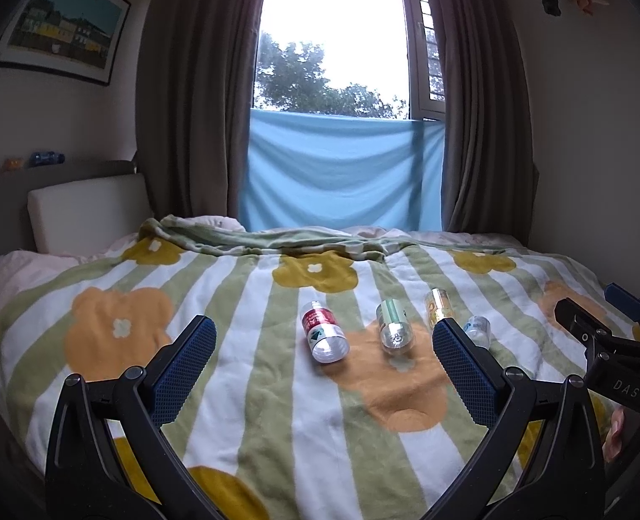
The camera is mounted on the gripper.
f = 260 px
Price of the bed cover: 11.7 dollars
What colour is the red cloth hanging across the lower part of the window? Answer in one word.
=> Blue
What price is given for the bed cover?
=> 11.7 dollars
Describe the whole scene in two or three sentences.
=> Two black gripper fingers with blue textured pads reach over a bed covered by a striped, flowered blanket. Several small clear containers, some with coloured labels, lie on the blanket. Behind the bed, a window is framed by dark curtains, with trees visible outside.
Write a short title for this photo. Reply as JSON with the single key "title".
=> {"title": "Gripper Reaching Over a Flowered Bed"}
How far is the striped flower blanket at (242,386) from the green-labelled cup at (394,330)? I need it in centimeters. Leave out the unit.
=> 26.9
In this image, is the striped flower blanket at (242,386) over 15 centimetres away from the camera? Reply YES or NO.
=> YES
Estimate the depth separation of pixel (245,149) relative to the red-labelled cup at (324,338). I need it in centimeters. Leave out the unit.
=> 69.0
